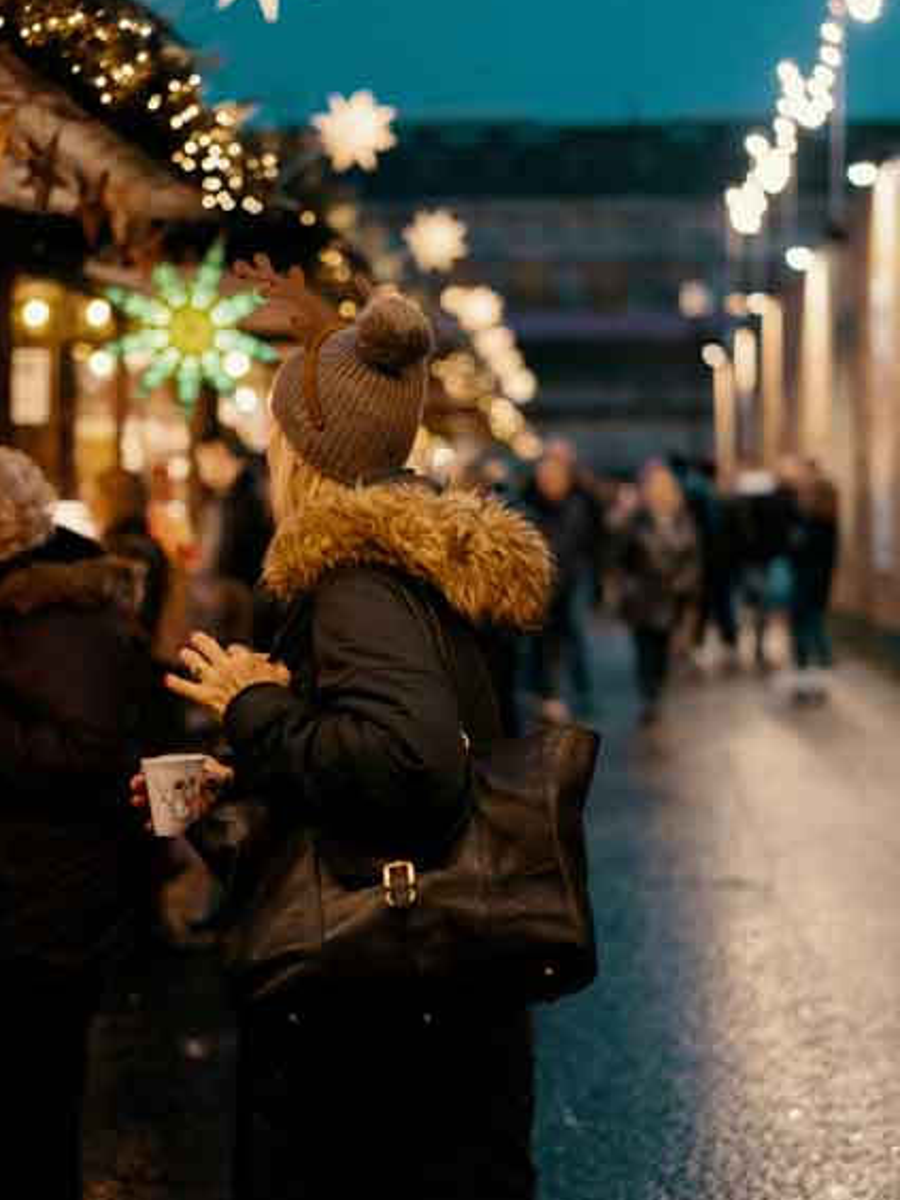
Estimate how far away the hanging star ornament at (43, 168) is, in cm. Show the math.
Opposite edges: (50, 138), (49, 211)
Actual span: about 22.2 cm
Apparent span = sqrt((50 - 49)^2 + (211 - 138)^2) = 73 px
Focal length: about 2420 px
Depth = focal length * actual span / apparent span = 2420 * 22.2 / 73 = 735.9 cm
